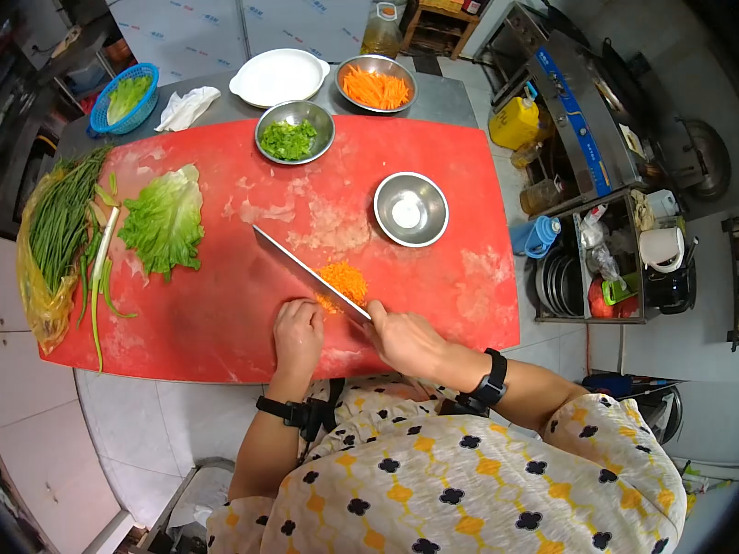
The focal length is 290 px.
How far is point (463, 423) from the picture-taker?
9.31 inches

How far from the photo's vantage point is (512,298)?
543 mm

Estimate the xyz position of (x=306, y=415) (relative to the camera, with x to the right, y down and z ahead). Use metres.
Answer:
(-0.093, 0.209, 0.384)

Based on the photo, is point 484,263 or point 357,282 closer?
point 357,282

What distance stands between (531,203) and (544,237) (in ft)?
1.179

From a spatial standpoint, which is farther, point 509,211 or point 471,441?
point 509,211

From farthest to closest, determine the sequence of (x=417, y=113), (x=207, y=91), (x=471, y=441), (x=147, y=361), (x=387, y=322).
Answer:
(x=417, y=113), (x=207, y=91), (x=147, y=361), (x=387, y=322), (x=471, y=441)

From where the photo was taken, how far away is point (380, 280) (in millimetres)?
496

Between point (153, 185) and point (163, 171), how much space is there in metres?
0.058

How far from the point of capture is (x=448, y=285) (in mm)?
521

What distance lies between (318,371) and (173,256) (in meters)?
0.323

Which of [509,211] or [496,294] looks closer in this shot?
[496,294]

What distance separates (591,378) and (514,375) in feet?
6.770

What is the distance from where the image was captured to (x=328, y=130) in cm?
46.7

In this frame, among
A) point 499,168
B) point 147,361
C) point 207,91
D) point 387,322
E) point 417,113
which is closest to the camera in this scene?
point 387,322

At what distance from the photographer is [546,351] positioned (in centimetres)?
146.5

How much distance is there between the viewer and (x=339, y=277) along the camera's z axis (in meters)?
0.468

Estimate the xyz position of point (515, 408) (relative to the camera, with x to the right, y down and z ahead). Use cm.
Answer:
(18.0, 16.2, 29.0)

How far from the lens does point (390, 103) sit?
0.521m

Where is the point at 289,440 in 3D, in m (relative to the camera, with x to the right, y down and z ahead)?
(-0.106, 0.221, 0.326)

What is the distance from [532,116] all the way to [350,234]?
1.430 meters

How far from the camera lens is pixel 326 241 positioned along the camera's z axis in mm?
488

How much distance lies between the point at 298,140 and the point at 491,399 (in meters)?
0.515
